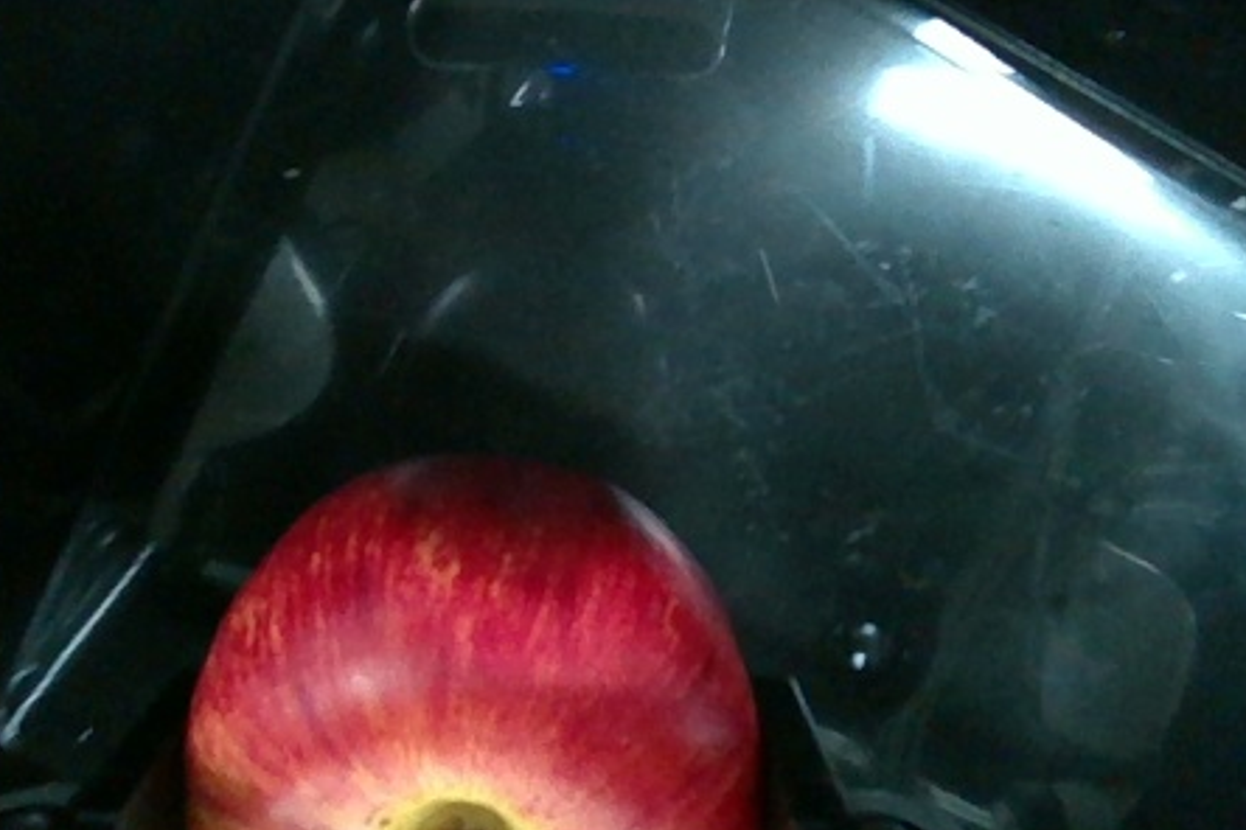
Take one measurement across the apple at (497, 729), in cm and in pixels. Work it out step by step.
Physical size ≈ 6.6 cm
Edge pixels: (189, 729), (756, 729)
Apparent size = 756 - 189 = 567 px
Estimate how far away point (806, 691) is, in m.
0.219
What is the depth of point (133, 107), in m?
0.147
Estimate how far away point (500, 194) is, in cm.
19.4
